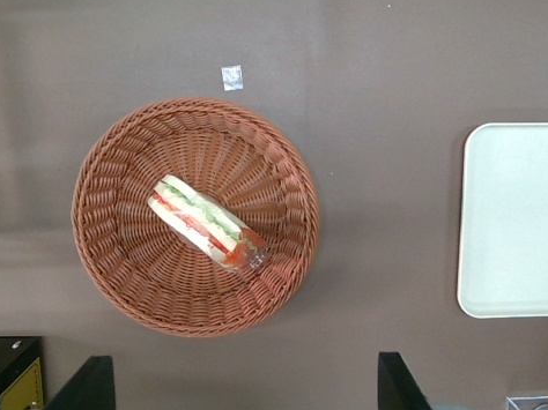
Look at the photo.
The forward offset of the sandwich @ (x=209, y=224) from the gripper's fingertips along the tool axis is 32.9 centimetres.
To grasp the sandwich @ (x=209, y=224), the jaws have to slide left.
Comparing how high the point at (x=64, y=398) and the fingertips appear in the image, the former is lower.
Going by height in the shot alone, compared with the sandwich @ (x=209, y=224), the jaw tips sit lower.
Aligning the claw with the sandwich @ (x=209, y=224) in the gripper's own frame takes 5.9 centimetres to the left and 3.4 centimetres down.
